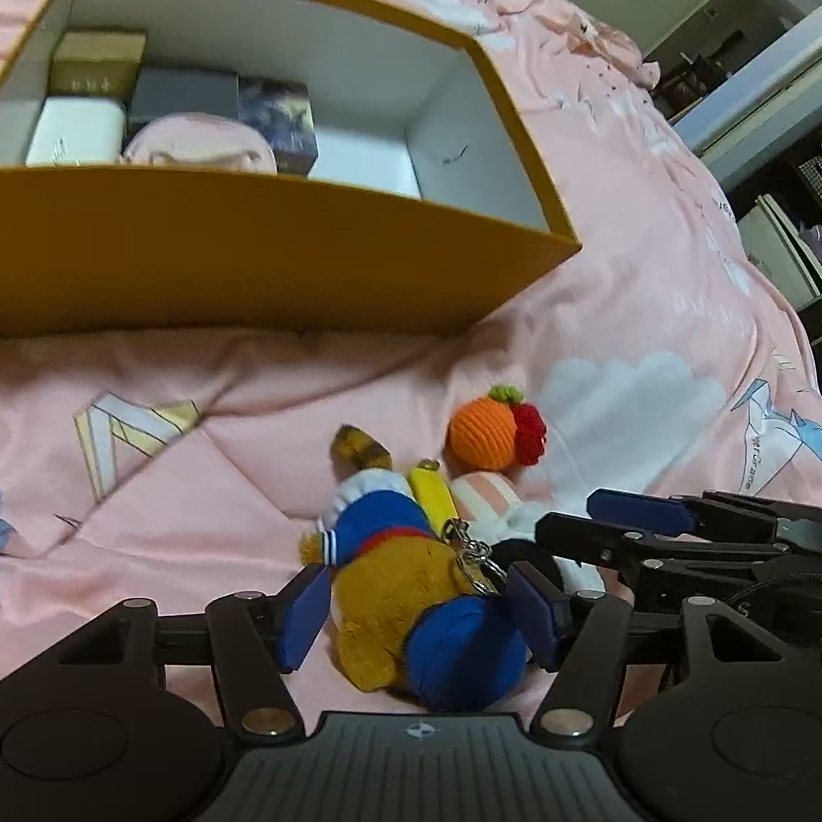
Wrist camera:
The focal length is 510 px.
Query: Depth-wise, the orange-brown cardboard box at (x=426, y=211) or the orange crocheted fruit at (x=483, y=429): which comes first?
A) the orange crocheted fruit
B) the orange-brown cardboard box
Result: B) the orange-brown cardboard box
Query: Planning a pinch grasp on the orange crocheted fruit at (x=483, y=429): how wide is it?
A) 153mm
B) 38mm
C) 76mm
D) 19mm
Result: B) 38mm
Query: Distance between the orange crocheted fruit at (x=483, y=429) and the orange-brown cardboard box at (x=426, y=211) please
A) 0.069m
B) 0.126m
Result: B) 0.126m
